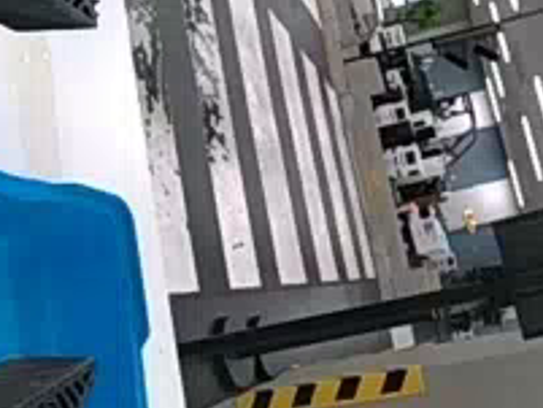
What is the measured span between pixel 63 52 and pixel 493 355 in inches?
79.95

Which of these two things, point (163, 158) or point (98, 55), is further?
point (163, 158)

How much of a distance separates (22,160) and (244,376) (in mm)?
2199

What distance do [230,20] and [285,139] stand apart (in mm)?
937

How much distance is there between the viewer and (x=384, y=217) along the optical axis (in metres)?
7.213

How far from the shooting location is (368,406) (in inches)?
90.48

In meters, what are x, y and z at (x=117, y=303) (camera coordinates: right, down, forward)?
(-0.122, 0.080, 0.480)

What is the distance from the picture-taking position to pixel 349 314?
1.648 m

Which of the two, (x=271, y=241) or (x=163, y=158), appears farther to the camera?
(x=271, y=241)

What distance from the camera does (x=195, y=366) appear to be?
225.1 cm

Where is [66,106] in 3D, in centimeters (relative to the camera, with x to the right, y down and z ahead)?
(-19.9, -9.6, 58.4)

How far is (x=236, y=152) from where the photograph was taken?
321.4cm

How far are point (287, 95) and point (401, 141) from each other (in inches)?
158.86

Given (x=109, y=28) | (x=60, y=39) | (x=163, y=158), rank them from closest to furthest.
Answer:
(x=60, y=39)
(x=109, y=28)
(x=163, y=158)

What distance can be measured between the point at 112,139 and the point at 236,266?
224.9cm

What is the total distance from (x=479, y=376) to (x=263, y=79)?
2549mm

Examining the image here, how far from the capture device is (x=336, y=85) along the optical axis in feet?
22.585

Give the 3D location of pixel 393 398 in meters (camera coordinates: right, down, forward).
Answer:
(0.477, 0.758, 2.273)

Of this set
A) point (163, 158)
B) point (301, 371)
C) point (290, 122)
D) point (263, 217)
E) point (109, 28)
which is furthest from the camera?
point (290, 122)

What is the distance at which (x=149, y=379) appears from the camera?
2.007 feet

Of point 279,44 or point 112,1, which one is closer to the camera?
point 112,1

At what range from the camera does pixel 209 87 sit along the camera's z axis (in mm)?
3060

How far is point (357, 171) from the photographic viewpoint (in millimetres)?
7043
